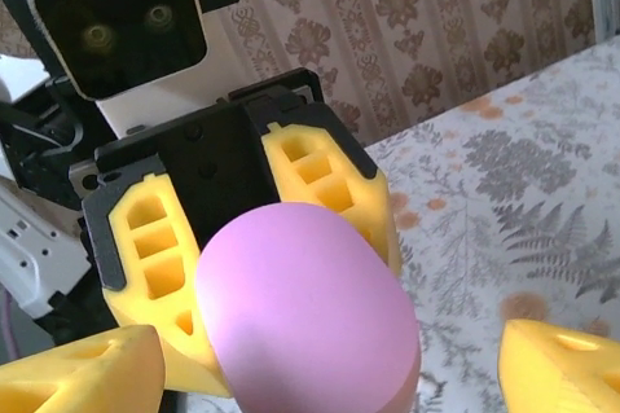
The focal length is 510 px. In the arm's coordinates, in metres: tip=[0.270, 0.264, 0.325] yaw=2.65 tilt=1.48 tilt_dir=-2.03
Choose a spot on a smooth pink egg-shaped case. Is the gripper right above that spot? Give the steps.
Smooth pink egg-shaped case: pixel (311, 323)
Going straight down, the gripper lands at: (331, 347)
Offset right in the picture: about -0.003 m
Offset up in the picture: about 0.005 m
Picture right, in the arm's axes = (cos(yaw), sin(yaw)) = (cos(2.65), sin(2.65)) = (-0.882, 0.472)
Picture up, in the arm's axes = (-sin(yaw), cos(yaw)) = (-0.472, -0.882)
Move = offset right * picture right + offset up * picture up = -0.003 * (-0.882, 0.472) + 0.005 * (-0.472, -0.882) = (0.000, -0.006) m
Goal = tip + move = (0.270, 0.264) + (0.000, -0.006) = (0.270, 0.258) m
Length of the move = sqrt(0.000^2 + (-0.006)^2) = 0.006 m
Lined up (within 0.02 m)? 0.006 < 0.02, so yes
